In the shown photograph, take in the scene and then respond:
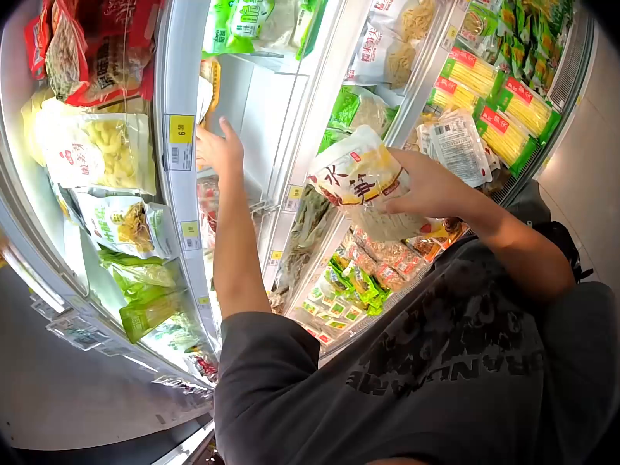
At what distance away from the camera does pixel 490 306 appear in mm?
218

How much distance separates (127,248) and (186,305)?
0.953ft

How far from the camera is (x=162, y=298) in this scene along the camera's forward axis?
0.465m

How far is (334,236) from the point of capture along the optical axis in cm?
85.4

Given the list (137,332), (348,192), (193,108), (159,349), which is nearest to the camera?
(193,108)

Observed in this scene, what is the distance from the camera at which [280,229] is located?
0.616 metres

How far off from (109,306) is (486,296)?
937 mm

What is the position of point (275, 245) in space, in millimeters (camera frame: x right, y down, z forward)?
(-97, 36, 664)

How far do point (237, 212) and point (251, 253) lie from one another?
0.079m

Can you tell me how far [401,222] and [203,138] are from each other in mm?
409

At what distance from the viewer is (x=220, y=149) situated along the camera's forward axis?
0.423m

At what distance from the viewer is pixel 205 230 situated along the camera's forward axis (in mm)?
569

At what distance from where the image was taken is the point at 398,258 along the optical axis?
98.9 cm

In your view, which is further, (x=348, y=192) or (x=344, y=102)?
(x=344, y=102)

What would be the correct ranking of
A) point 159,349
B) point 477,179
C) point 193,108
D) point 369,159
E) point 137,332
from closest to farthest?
point 193,108, point 369,159, point 137,332, point 477,179, point 159,349

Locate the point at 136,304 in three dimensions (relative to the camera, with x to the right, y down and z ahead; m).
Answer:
(-0.376, 0.159, 0.398)

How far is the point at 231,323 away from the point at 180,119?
27.7 cm

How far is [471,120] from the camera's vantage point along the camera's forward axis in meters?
0.495

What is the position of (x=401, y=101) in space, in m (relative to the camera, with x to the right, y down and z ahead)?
(0.250, -0.353, 0.536)

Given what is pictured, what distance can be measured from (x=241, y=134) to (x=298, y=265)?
51.5 cm

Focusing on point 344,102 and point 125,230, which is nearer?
point 125,230

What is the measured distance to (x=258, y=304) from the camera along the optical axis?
1.226ft
